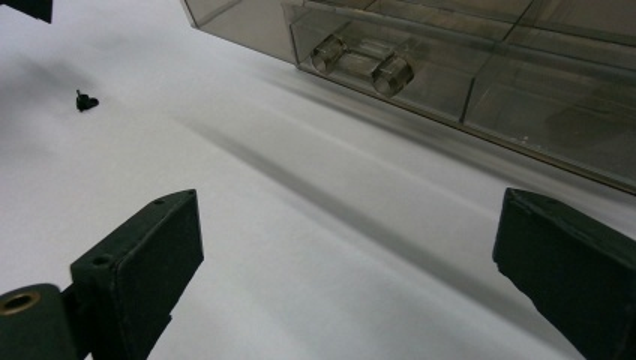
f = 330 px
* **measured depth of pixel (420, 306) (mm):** 135
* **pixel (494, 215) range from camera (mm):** 158
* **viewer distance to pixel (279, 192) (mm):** 181
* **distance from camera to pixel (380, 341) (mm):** 128
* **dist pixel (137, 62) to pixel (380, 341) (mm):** 305
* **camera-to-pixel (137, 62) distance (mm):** 295
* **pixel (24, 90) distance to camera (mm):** 285
